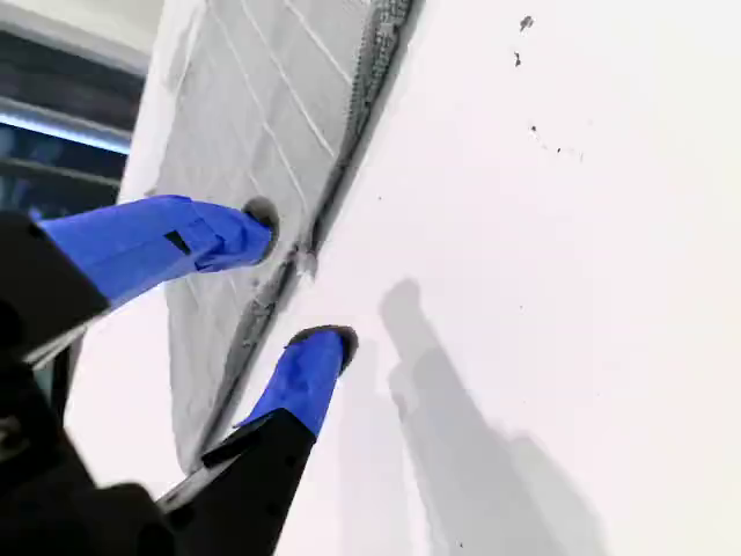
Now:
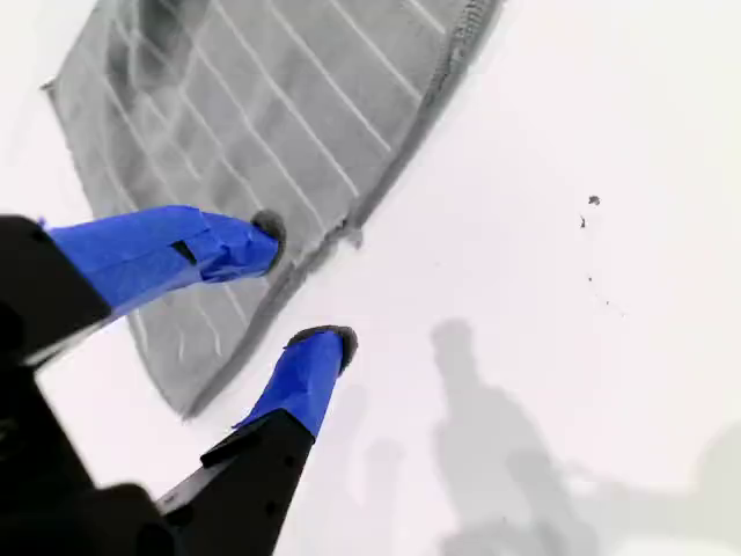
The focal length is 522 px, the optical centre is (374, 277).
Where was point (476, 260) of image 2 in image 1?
[415, 172]
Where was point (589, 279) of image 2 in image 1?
[532, 129]
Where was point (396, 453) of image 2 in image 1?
[351, 474]
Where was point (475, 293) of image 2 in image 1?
[416, 215]
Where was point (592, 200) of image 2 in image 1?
[524, 25]
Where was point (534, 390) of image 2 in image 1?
[488, 323]
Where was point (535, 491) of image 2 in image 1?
[507, 498]
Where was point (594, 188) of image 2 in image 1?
[525, 7]
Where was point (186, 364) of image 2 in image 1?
[197, 412]
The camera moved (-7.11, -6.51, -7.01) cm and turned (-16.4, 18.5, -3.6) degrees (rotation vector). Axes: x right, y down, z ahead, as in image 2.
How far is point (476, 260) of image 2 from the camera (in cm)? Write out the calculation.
Match in image 1: (415, 172)
Lens distortion: small
Without the rotation = (415, 172) rotated by (16.4, -18.5, 3.6) degrees = (251, -7)
Shift in y = -7 - 260 = -267 px
Pixels from centre = -7 - 277 = -284 px
Depth = (focal length * move down - pixels from centre * move ahead) / shift = (522 * (-6.51) - (-284) * (-7.01)) / (-267) = (-3398.22 - 1990.84) / (-267) = -5389.06 / (-267) = 20.2 cm
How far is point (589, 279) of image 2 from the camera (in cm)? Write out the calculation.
Match in image 1: (532, 129)
Lens distortion: small
Without the rotation = (532, 129) rotated by (16.4, -18.5, 3.6) degrees = (381, -34)
Shift in y = -34 - 279 = -313 px
Pixels from centre = -34 - 277 = -311 px
Depth = (focal length * move down - pixels from centre * move ahead) / shift = (522 * (-6.51) - (-311) * (-7.01)) / (-313) = (-3398.22 - 2180.11) / (-313) = -5578.33 / (-313) = 17.8 cm
